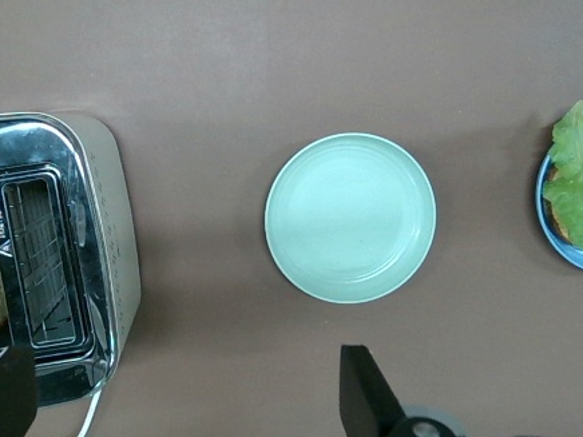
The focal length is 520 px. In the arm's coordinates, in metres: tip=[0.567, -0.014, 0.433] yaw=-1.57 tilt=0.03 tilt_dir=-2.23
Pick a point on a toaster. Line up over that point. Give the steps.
Toaster: at (47, 171)
Going straight down, the gripper lands at: (205, 174)
Error right in the picture ≈ -0.124 m
Error up in the picture ≈ 0.029 m
Picture right, in the arm's axes = (cos(yaw), sin(yaw)) = (cos(-1.57), sin(-1.57)) = (0.001, -1.000)
Picture up, in the arm's axes = (-sin(yaw), cos(yaw)) = (1.000, 0.001)
Move = error right × picture right + error up × picture up = -0.124 × (0.001, -1.000) + 0.029 × (1.000, 0.001) = (0.029, 0.124) m
New position = tip + move = (0.567, -0.014) + (0.029, 0.124) = (0.596, 0.110) m
Distance to move = √(0.029² + 0.124²) = 0.127 m
Already lined up (within 0.02 m)? 0.127 ≥ 0.02, so no
